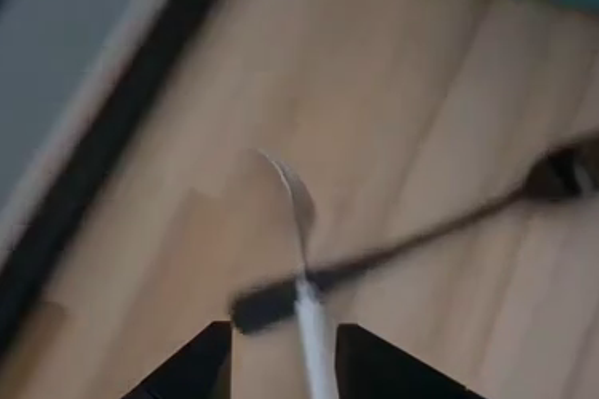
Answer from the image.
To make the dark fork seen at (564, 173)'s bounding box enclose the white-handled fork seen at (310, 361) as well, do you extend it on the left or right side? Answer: left
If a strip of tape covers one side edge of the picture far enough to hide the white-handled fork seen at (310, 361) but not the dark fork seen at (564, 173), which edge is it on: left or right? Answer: left
